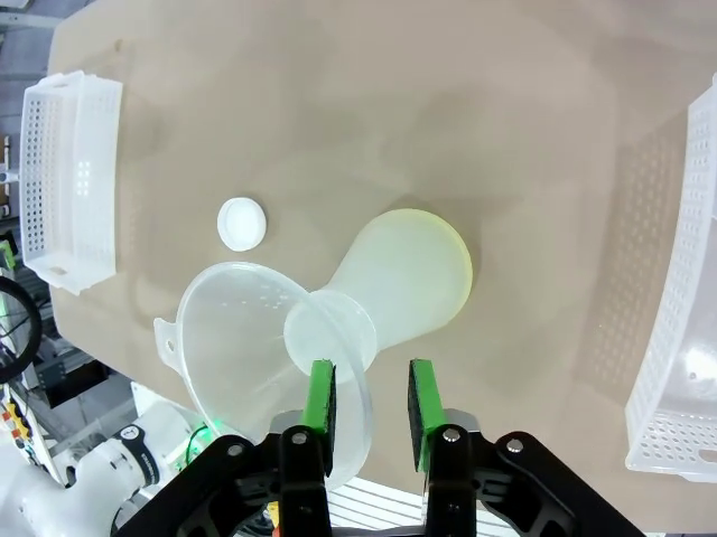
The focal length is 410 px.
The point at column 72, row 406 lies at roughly 2.581m from the camera.
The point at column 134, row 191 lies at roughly 0.452m from the camera.
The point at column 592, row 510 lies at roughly 0.068m from the camera.
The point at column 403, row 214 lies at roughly 0.320m from the camera.
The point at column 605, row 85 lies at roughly 0.251m from the camera.
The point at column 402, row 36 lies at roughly 0.299m from the camera.
